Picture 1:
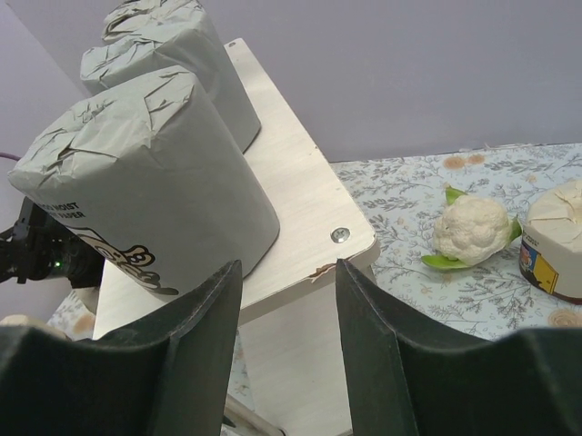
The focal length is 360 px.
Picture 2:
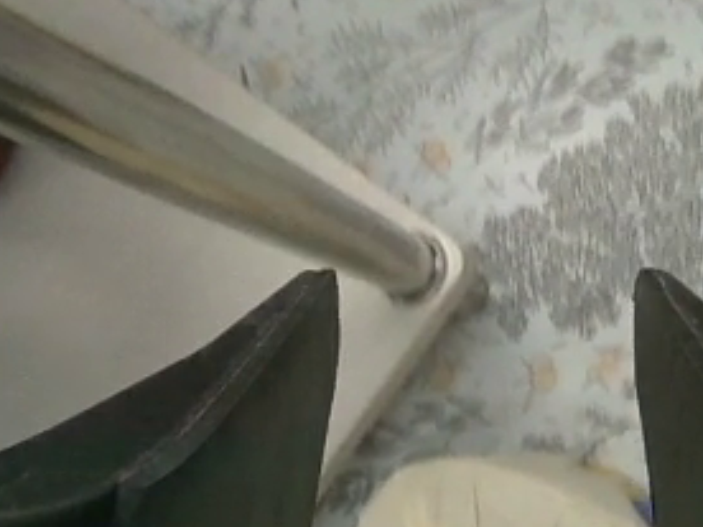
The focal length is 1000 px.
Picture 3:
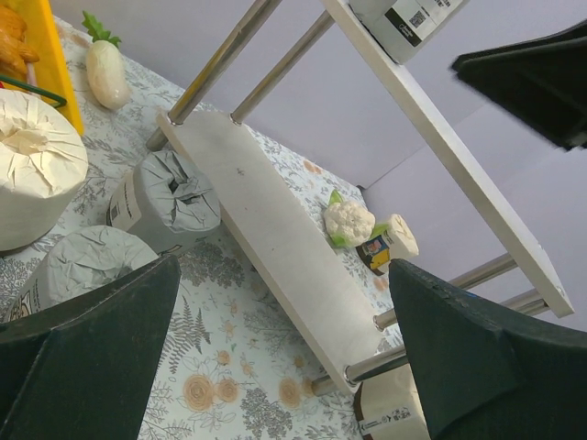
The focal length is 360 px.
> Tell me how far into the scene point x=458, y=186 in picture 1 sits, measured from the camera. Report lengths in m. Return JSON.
{"result_m": 0.662}
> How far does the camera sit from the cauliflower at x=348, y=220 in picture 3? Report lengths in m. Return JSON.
{"result_m": 0.806}
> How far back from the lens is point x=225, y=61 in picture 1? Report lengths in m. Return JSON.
{"result_m": 0.286}
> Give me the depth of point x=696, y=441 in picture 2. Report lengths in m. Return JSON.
{"result_m": 0.101}
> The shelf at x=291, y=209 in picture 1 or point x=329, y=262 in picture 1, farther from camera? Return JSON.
{"result": "shelf at x=291, y=209 in picture 1"}
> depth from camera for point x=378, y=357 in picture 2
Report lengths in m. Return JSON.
{"result_m": 0.401}
